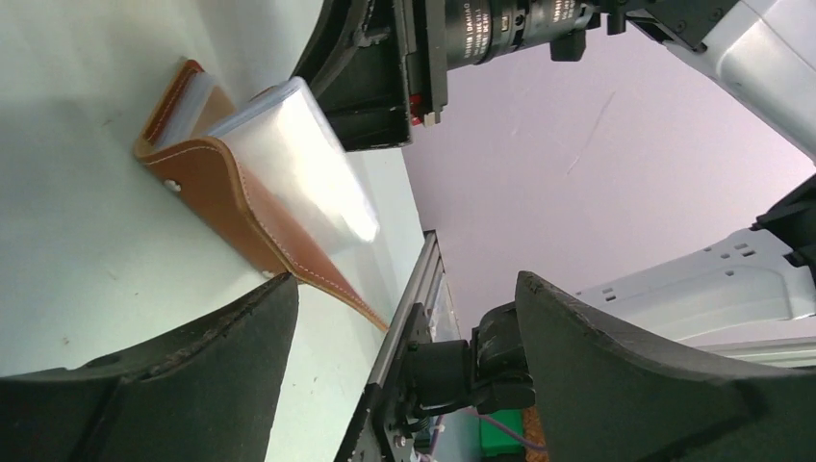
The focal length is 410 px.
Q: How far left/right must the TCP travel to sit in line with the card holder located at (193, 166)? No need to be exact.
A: left 8 cm
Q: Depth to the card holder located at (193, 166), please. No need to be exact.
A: approximately 16 cm
